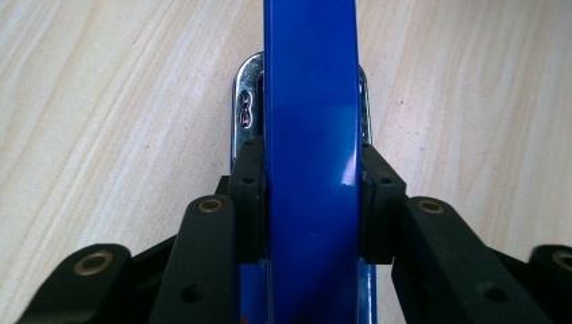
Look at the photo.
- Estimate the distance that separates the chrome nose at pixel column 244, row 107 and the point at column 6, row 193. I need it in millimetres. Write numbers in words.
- one hundred seven millimetres
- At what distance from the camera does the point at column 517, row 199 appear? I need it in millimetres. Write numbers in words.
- one hundred twenty-seven millimetres
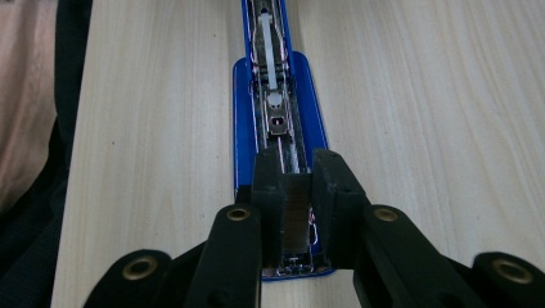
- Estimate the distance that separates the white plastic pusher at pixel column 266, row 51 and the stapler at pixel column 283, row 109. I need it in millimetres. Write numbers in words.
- thirty-four millimetres
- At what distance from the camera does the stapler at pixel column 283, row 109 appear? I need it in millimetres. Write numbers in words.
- one hundred forty-five millimetres
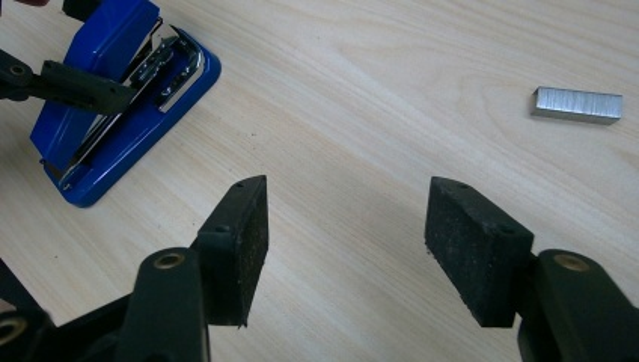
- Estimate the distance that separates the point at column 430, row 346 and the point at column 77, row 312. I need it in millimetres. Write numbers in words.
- two hundred seven millimetres
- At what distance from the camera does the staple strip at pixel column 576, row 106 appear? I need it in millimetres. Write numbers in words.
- one hundred fifty-nine millimetres
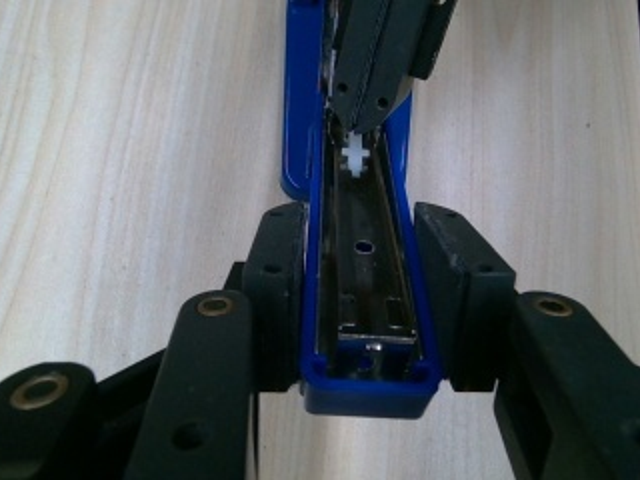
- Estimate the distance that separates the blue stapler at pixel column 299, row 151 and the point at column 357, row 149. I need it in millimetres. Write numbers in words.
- sixty-four millimetres
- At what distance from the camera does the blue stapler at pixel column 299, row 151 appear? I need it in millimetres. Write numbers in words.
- one hundred sixty-nine millimetres
